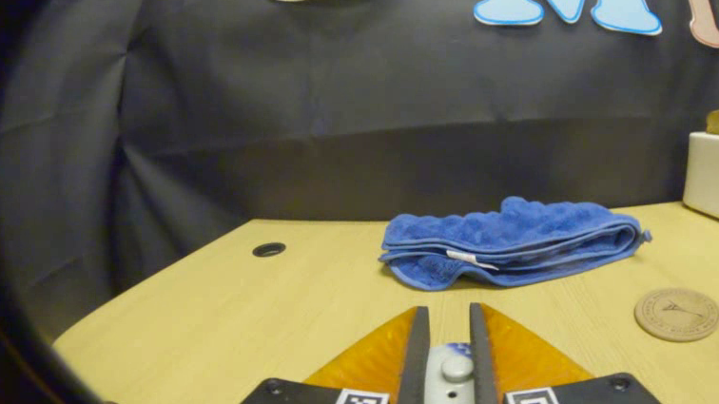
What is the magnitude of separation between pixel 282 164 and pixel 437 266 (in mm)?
384

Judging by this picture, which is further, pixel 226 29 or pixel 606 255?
pixel 226 29

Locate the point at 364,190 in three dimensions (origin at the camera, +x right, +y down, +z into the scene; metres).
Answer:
(0.009, -0.023, 0.556)

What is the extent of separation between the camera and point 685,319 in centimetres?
12.3

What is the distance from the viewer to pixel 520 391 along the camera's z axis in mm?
62

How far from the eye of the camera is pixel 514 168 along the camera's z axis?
1.480 ft

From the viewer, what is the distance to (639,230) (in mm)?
242

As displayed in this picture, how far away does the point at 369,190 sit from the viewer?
55.3 cm

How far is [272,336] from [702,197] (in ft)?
2.165

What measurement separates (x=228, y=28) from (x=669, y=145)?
2.993ft

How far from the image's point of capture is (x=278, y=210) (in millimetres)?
640

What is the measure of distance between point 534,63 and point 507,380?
499 millimetres

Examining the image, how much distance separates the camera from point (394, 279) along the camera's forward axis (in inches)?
14.50

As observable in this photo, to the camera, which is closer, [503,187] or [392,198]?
[503,187]

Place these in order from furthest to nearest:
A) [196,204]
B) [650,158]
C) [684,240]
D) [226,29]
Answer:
[196,204], [226,29], [650,158], [684,240]

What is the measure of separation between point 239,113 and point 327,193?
260mm

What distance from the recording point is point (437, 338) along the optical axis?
239 millimetres

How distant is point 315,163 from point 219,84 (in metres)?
0.290

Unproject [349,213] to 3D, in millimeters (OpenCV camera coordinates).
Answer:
(-20, 25, 588)

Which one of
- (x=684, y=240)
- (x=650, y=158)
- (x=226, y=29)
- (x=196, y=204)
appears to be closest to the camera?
(x=684, y=240)

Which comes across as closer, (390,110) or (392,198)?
(390,110)

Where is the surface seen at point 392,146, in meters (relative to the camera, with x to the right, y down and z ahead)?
(0.054, -0.106, 0.506)

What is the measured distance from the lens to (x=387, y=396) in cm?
7.2
